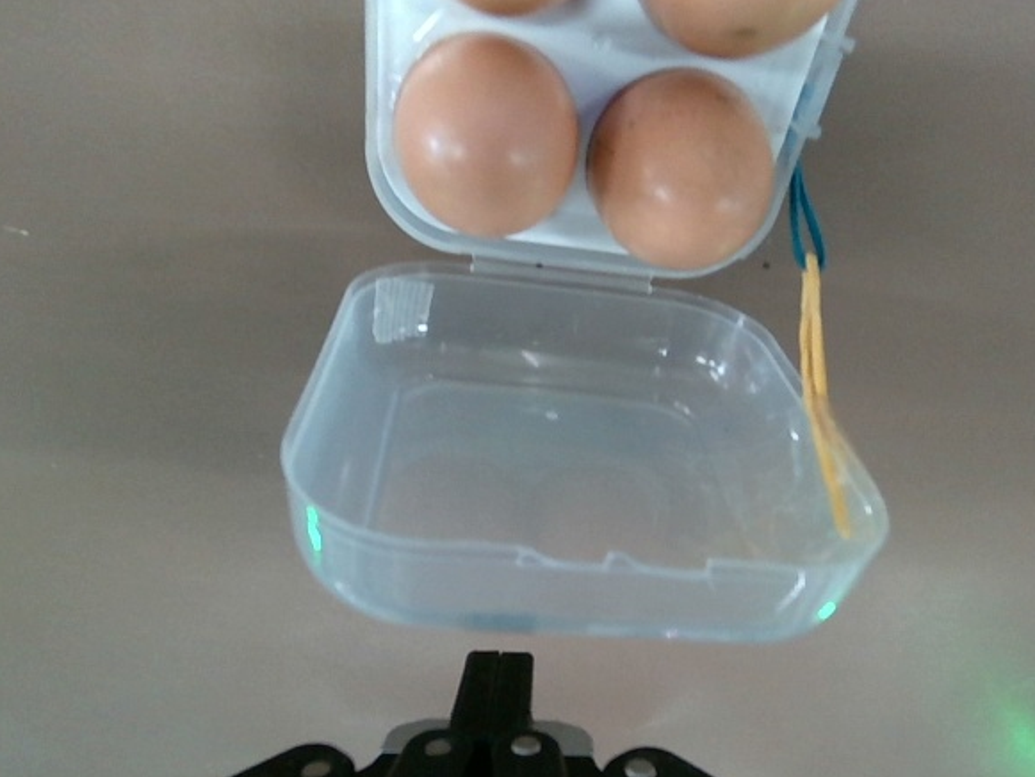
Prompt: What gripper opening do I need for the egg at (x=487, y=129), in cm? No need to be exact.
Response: Around 4cm across.

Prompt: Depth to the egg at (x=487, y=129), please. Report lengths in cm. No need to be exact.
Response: Its depth is about 15cm.

